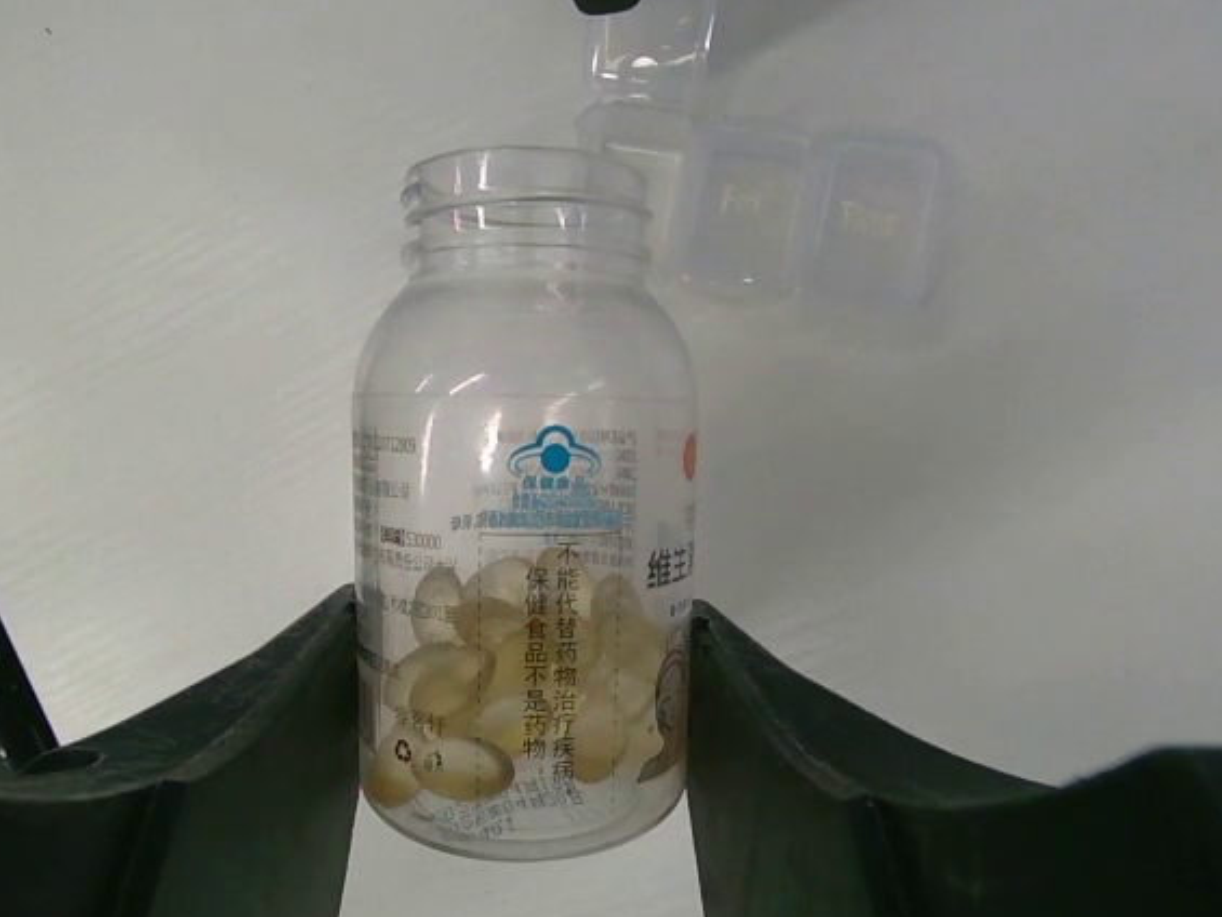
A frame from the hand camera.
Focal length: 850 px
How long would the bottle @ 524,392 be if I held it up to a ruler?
Estimated 91mm.
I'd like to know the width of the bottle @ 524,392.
I'd put it at 46mm.
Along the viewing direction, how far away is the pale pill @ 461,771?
Looks like 107mm.
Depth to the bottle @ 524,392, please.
About 104mm.
